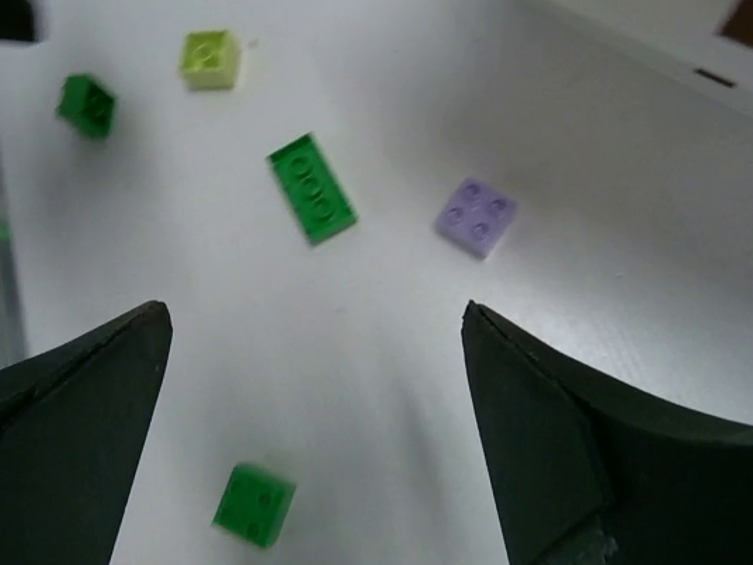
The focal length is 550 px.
Should the operator aim the camera further right or left to frame the chunkier dark green brick located at (87, 104) in the middle?
left
Which direction, right or left, would the light purple brick located at (474, 218) need to go to end up on the other side of the small green brick located at (325, 211) as seen by the camera?
left
Copying the photo's arrangement of the small green brick located at (325, 211) and the chunkier dark green brick located at (87, 104) onto a shelf, which side would the small green brick located at (325, 211) occupy, right or left?
right
